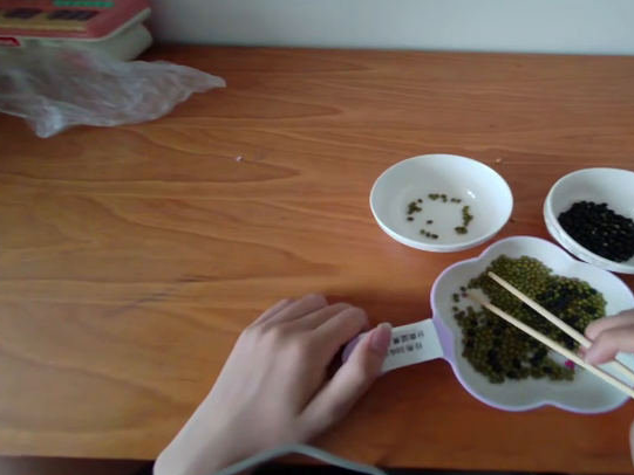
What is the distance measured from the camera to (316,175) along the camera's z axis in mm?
390

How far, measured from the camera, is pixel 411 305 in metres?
0.317

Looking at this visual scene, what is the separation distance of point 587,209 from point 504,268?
11.1 centimetres

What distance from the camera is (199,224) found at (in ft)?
1.295

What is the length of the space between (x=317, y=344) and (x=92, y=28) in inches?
20.59

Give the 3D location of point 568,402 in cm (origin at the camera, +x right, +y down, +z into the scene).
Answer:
(15.0, 13.2, 22.2)

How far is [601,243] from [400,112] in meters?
0.294

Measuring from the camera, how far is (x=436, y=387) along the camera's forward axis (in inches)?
11.01

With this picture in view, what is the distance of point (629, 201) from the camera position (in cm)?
26.3

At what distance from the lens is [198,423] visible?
0.280 m

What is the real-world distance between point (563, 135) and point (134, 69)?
0.526m

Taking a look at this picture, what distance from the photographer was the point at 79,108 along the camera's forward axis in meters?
0.480

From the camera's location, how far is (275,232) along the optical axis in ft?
1.209

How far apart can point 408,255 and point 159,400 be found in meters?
0.210

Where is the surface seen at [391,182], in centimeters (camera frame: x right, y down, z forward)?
(6.2, -6.1, 30.8)

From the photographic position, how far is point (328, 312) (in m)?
0.281

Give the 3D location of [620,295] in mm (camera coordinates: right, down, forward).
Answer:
(218, 62, 238)

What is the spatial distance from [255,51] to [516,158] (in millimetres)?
465
